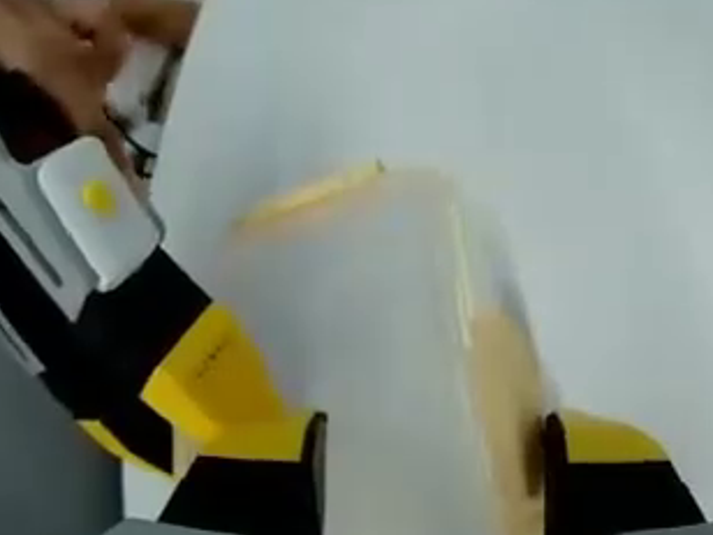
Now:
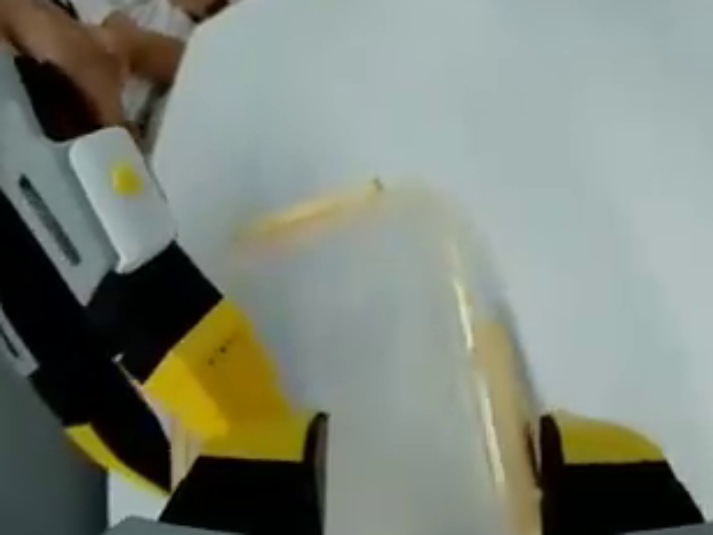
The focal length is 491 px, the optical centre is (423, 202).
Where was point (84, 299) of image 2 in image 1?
[72, 317]
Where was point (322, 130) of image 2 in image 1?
[331, 103]
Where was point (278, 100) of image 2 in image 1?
[288, 71]
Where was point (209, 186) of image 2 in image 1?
[218, 160]
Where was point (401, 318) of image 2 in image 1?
[407, 304]
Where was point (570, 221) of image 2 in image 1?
[584, 206]
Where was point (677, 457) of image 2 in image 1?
[681, 462]
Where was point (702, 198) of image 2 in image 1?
out of view
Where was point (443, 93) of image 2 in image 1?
[455, 65]
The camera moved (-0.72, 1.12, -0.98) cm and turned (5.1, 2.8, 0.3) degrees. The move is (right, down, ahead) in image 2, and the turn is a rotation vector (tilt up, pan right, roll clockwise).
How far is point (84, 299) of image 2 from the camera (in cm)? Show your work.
Same point in image 1: (72, 317)
Lens distortion: too large to triangulate
Depth by eye ≈ 9.4 cm
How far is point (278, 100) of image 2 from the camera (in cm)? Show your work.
Same point in image 1: (288, 71)
Lens distortion: too large to triangulate
Depth by eye ≈ 34.8 cm
